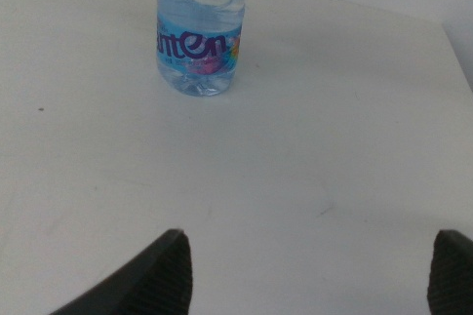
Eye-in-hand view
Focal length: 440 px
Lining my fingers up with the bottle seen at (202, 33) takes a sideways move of 7.5 cm to the left.
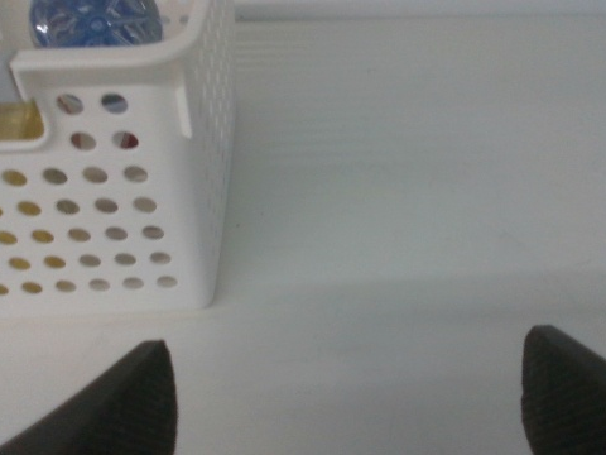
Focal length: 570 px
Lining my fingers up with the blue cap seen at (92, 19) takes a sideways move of 12.7 cm to the left.
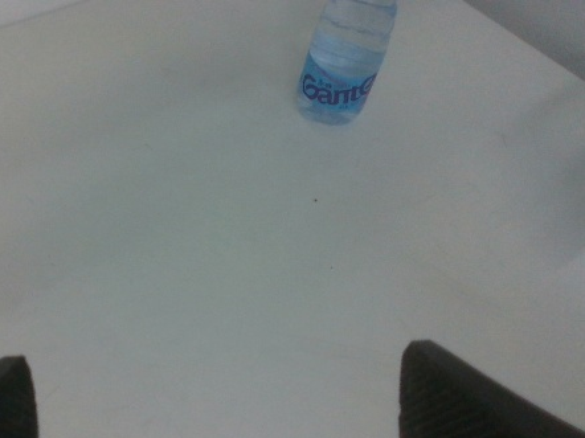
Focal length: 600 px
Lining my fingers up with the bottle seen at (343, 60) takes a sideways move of 11.1 cm to the right.
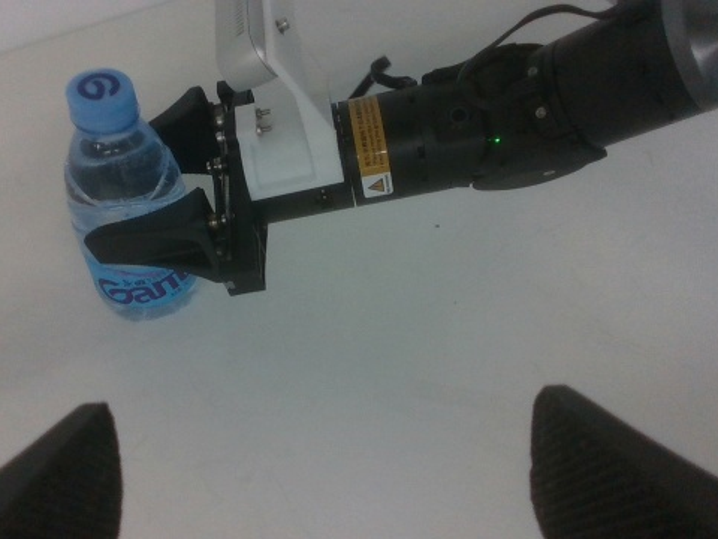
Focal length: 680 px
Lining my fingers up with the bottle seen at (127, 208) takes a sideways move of 9.5 cm to the left.
